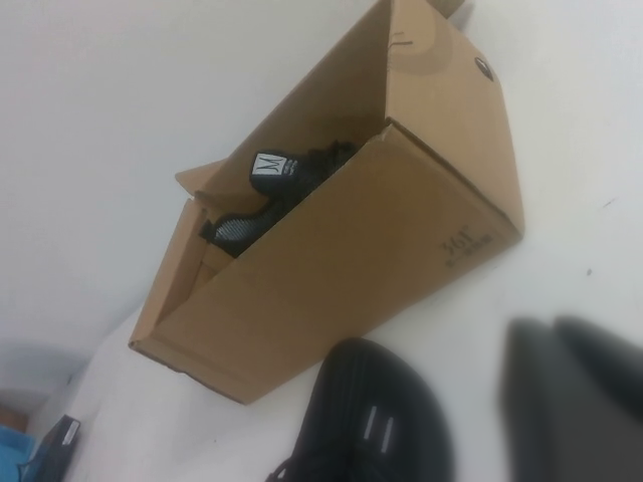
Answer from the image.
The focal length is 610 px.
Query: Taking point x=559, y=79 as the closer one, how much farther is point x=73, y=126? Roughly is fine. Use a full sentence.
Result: Taking point x=559, y=79 as the reference, point x=73, y=126 is farther away by 39 cm.
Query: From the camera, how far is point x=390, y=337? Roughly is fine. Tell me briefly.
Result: Point x=390, y=337 lies at roughly 46 cm from the camera.
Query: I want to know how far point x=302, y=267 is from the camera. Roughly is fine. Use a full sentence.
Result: The distance from the camera to point x=302, y=267 comes out to 42 cm.
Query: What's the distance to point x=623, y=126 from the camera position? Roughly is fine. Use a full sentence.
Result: In this image, the depth of point x=623, y=126 is roughly 38 cm.
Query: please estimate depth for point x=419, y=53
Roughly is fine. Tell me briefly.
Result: Measured from the camera, point x=419, y=53 is 42 cm away.
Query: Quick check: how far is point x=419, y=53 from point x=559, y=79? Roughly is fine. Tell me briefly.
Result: distance from point x=419, y=53 to point x=559, y=79 is roughly 12 cm
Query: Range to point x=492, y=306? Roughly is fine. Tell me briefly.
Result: Judging by eye, point x=492, y=306 is 39 cm from the camera.
